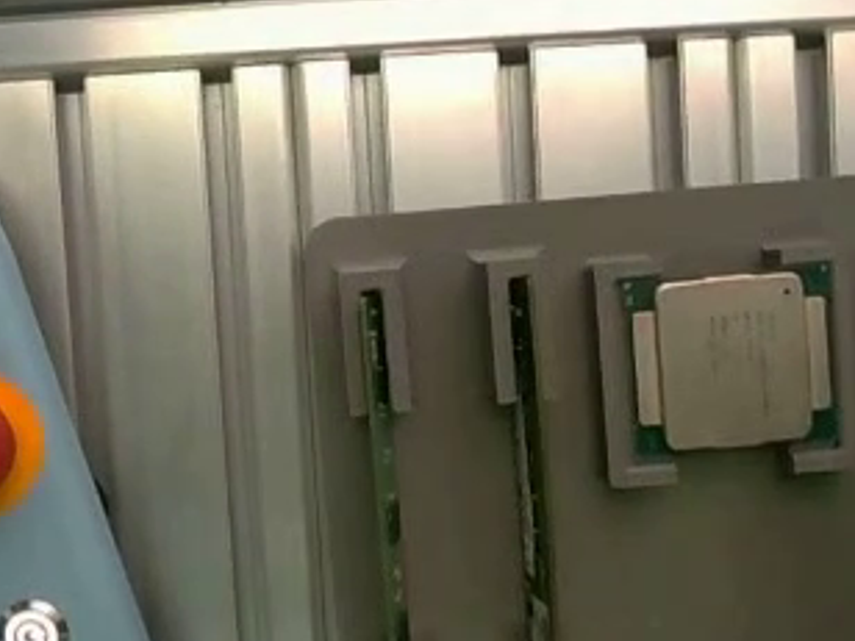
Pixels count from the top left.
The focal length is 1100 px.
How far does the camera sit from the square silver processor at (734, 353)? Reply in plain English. The square silver processor at (734, 353) appears at a camera distance of 27.5cm.
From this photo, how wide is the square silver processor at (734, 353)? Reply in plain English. The true width of the square silver processor at (734, 353) is 3.7cm.
